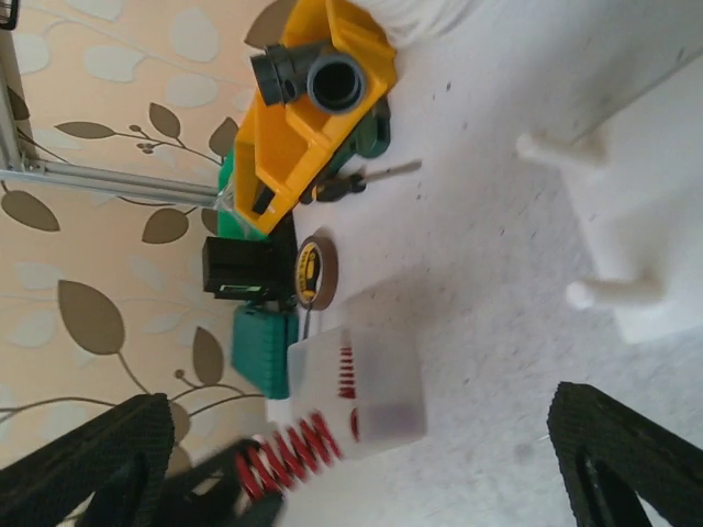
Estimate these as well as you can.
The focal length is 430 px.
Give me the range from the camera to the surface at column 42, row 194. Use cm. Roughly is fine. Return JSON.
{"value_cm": 75}
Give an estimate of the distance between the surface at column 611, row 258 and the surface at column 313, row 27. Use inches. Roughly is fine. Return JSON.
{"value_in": 18}
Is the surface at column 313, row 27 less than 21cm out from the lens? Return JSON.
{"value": false}
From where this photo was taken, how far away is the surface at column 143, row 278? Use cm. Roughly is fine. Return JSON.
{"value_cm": 78}
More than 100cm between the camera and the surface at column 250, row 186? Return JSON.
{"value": false}
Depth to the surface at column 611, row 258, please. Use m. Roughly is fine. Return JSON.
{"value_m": 0.24}
